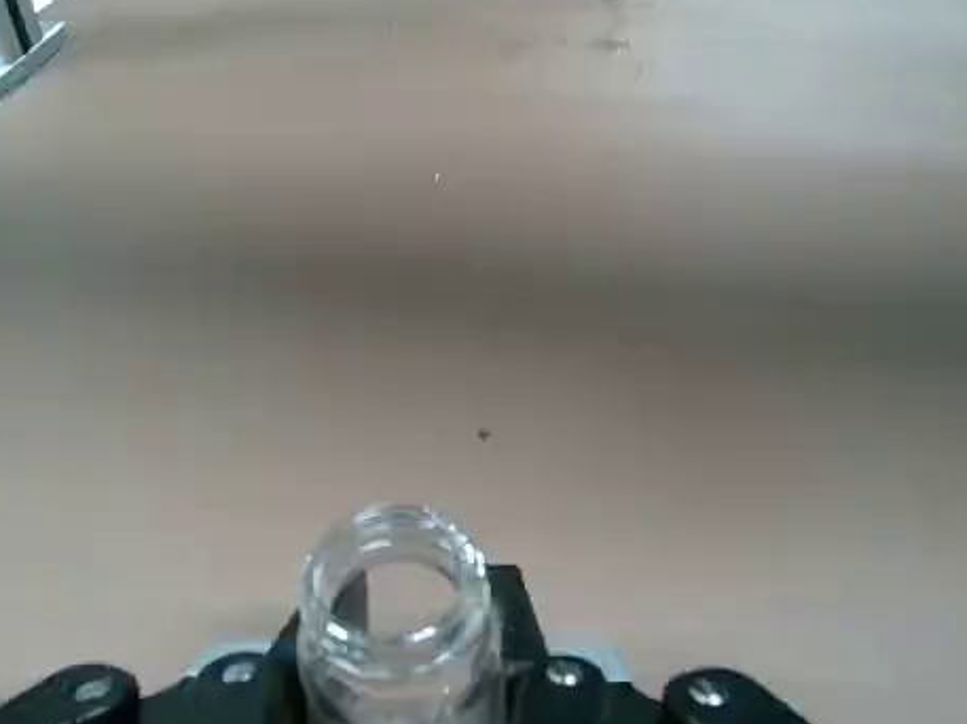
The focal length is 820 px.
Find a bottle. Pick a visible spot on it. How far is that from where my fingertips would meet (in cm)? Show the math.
Where the fingertips would meet: at (425, 604), depth ~ 15.6 cm
Bottle: at (407, 701), depth ~ 11.4 cm
Forward = object depth - fingertip depth = 11.4 - 15.6 = -4.2 cm
Right of the fingertips ~ 0.0 cm
Down from the fingertips ~ 0.0 cm
Total distance = sqrt(forward**2 + right**2 + down**2) = sqrt((-4.2)**2 + 0.0**2 + 0.0**2) = 4.2 cm
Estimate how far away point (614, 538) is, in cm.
21.8
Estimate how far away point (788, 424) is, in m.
0.249
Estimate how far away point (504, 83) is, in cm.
42.4
